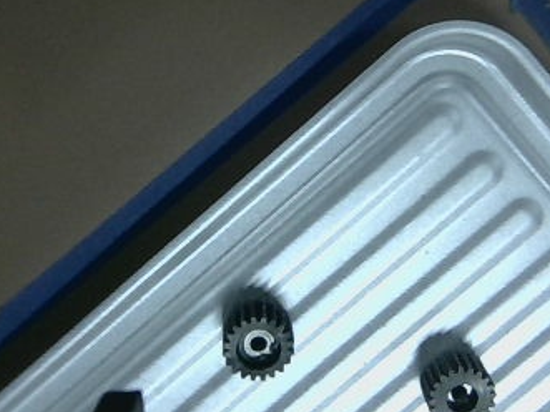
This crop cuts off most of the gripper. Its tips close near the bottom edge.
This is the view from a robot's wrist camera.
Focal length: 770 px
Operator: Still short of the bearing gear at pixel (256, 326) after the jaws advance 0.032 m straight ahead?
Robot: yep
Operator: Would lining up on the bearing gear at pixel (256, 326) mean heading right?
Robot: nope
